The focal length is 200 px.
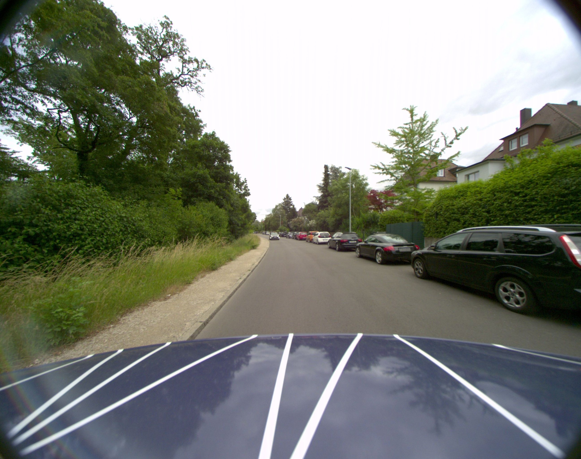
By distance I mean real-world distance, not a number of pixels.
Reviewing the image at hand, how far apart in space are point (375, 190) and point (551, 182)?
2445 cm

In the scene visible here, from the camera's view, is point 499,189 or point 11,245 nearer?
point 11,245

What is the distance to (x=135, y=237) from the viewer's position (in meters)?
6.14

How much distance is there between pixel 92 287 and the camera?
3988mm

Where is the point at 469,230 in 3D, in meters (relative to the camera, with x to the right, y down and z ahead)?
(7.23, -0.06, 8.29)

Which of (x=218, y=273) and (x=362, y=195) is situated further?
(x=362, y=195)

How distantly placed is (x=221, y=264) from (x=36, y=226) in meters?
5.77

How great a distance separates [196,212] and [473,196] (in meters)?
13.6

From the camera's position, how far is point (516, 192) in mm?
6675

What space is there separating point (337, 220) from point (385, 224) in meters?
12.8

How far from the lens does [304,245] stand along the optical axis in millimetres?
22934

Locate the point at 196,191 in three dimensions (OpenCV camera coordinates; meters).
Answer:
(-8.15, -3.42, 17.46)

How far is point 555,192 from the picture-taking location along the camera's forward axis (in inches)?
223

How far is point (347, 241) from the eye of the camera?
14393mm

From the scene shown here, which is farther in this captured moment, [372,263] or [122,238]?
[372,263]

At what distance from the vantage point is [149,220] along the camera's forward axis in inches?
289

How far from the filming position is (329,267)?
30.3 ft

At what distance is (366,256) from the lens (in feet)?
33.7

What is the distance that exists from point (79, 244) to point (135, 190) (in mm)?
6972

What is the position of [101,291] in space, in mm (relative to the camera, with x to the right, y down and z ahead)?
(-3316, 1029, 3555)

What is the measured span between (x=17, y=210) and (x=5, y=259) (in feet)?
2.99

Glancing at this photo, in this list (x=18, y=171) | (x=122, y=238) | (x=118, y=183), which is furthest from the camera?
(x=118, y=183)

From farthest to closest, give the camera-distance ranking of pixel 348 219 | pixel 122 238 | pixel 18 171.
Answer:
pixel 348 219 > pixel 18 171 > pixel 122 238
